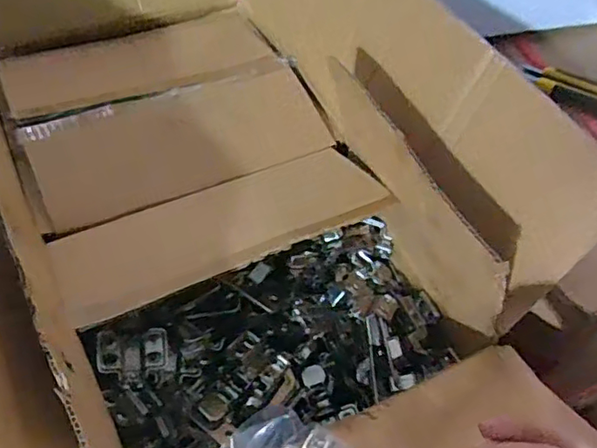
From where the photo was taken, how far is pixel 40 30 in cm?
60.8

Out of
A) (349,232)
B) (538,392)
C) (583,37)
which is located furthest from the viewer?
(583,37)

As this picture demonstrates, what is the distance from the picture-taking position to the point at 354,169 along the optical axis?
0.514 m

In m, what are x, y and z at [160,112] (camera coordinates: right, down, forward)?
(-0.130, -0.101, 0.561)

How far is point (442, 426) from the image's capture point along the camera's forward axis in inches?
13.62

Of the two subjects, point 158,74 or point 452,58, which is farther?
point 158,74

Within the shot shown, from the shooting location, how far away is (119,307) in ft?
1.302

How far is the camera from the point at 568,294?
442 millimetres

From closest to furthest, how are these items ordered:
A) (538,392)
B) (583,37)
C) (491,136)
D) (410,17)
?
(538,392)
(491,136)
(410,17)
(583,37)

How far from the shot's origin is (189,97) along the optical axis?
1.878ft

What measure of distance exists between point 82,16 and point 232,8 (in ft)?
0.512

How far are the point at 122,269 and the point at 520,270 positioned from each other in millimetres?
290

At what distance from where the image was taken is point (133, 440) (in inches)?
15.74

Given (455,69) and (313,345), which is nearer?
(455,69)

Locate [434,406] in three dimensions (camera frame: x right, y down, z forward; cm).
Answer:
(8.8, 12.0, 36.0)

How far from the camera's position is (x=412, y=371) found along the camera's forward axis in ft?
1.604

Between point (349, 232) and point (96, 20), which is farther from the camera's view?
point (96, 20)

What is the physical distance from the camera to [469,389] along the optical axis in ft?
1.204

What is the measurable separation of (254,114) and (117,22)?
0.199 meters

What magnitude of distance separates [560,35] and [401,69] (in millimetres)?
344

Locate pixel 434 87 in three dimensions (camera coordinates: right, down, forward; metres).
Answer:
(0.104, -0.101, 0.458)

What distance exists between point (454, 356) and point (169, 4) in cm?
47.5

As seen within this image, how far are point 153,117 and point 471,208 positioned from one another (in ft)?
0.997
